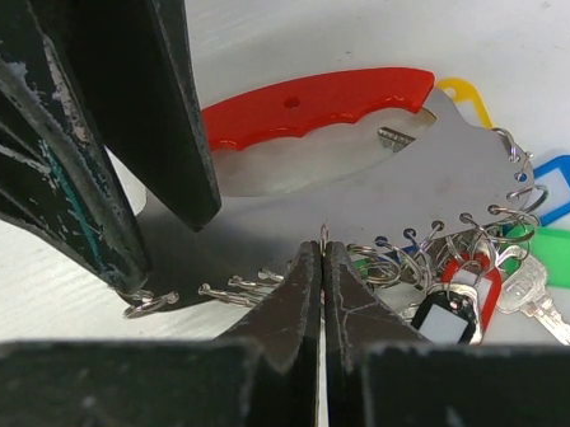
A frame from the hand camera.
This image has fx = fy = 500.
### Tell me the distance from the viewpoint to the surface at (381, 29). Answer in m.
0.211 m.

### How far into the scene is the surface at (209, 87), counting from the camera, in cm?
21.5 cm.

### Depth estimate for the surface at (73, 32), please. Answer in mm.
130 mm.

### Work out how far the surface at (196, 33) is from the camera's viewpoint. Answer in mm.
220 mm.

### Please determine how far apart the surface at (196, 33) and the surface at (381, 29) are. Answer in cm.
8.1 cm.

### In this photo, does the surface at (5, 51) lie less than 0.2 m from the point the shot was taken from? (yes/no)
Yes.

